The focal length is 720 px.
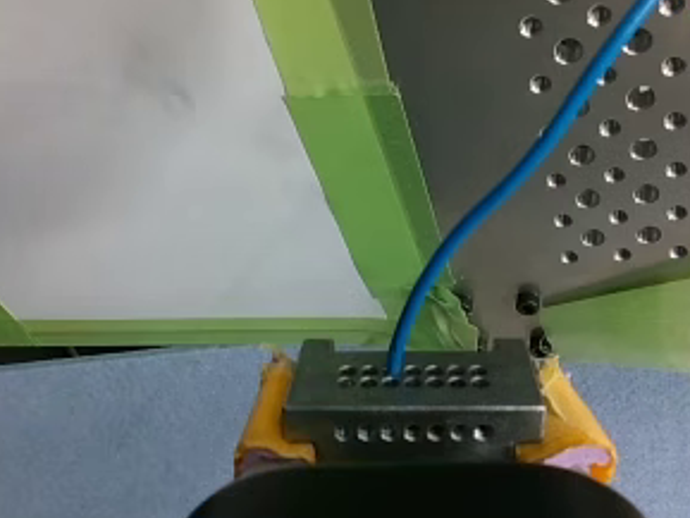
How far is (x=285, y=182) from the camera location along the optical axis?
0.991ft

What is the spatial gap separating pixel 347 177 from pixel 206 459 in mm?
263

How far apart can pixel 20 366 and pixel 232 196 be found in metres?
0.233

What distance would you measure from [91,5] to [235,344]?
0.671 feet

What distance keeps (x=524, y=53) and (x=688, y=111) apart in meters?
0.056

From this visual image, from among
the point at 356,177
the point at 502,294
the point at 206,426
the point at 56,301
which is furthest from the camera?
the point at 206,426

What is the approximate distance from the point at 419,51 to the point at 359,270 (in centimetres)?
11.8

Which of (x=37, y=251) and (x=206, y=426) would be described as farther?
(x=206, y=426)

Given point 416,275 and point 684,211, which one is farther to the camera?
point 416,275

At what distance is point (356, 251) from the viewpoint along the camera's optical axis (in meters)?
0.320

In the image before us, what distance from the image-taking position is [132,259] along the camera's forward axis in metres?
0.376

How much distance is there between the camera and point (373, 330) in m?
0.367

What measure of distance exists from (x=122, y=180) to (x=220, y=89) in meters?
0.082

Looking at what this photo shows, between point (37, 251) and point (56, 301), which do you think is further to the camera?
point (56, 301)

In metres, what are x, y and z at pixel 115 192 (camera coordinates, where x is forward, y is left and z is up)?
(0.340, 0.104, 0.030)

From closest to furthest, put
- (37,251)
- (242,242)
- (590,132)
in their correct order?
(590,132), (242,242), (37,251)

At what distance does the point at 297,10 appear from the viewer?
241 millimetres

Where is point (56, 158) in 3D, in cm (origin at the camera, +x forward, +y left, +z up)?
(33.6, 12.9, 4.5)

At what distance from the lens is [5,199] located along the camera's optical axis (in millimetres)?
372

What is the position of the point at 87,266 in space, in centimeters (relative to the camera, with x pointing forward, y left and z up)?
(39.3, 13.6, -0.4)

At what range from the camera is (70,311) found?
0.432m

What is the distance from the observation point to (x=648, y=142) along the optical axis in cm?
24.1

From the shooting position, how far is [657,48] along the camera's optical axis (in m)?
0.215
